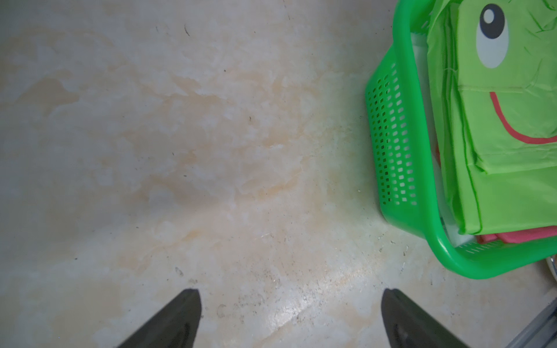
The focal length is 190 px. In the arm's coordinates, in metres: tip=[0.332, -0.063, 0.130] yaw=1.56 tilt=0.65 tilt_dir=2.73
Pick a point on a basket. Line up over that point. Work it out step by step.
Basket: at (389, 135)
Going straight down, the gripper lands at: (252, 247)
Gap right in the picture ≈ 0.139 m
Gap up in the picture ≈ 0.112 m
Picture right, in the arm's axes = (cos(yaw), sin(yaw)) = (cos(1.56), sin(1.56)) = (0.011, 1.000)
Picture up, in the arm's axes = (-sin(yaw), cos(yaw)) = (-1.000, 0.011)
Move = gap right × picture right + gap up × picture up = 0.139 × (0.011, 1.000) + 0.112 × (-1.000, 0.011) = (-0.110, 0.140) m
Target = tip + move = (0.332, -0.063) + (-0.110, 0.140) = (0.222, 0.077) m
Length of the move = √((-0.110)² + 0.140²) = 0.178 m
Already lined up (within 0.02 m)? 0.178 ≥ 0.02, so no
